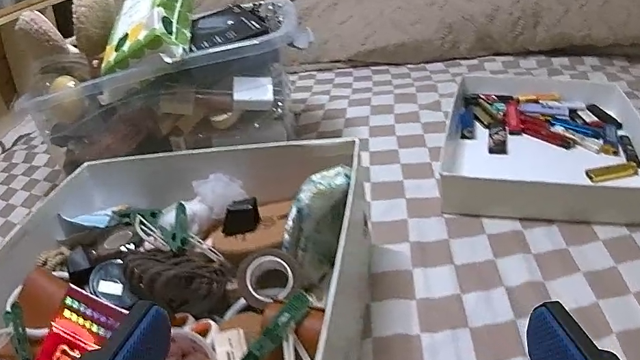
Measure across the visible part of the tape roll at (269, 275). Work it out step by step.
Actual span ≈ 4.2 cm
Edges: (238, 289), (298, 263)
Span in the image = sqrt((298 - 238)^2 + (289 - 263)^2) = 65 px
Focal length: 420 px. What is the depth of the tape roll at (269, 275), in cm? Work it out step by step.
Distance = focal length * actual span / span in the image = 420 * 4.2 / 65 = 27.1 cm
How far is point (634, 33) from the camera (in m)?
0.73
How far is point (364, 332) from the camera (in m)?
0.32
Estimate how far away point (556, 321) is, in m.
0.09
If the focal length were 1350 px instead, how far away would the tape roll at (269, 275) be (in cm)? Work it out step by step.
Distance = focal length * actual span / span in the image = 1350 * 4.2 / 65 = 87.2 cm
